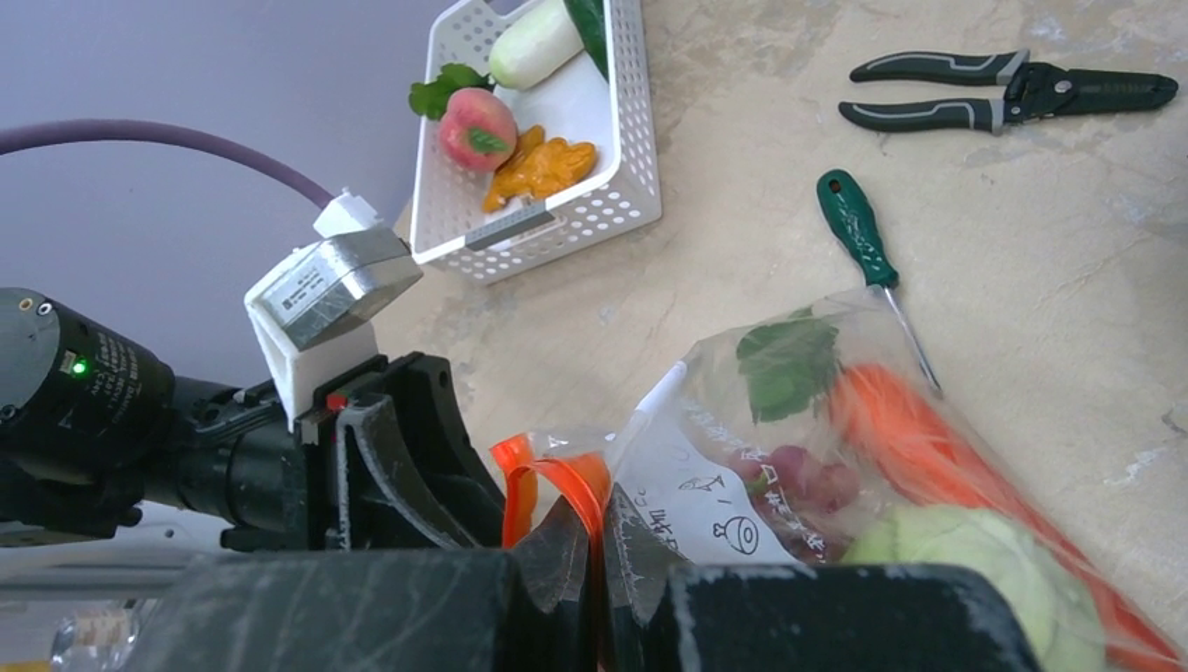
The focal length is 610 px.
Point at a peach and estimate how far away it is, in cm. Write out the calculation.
Location: (477, 132)
Edges: (445, 113), (514, 148)
Apparent size = √((514 - 445)² + (148 - 113)²) = 77 px
Real size ≈ 6.7 cm
Depth = focal length · real size / apparent size = 610 · 6.7 / 77 = 53.1 cm
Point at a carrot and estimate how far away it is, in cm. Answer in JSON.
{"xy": [884, 419], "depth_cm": 31.7}
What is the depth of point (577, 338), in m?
0.498
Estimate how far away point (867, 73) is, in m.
0.421
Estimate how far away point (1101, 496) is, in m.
0.290
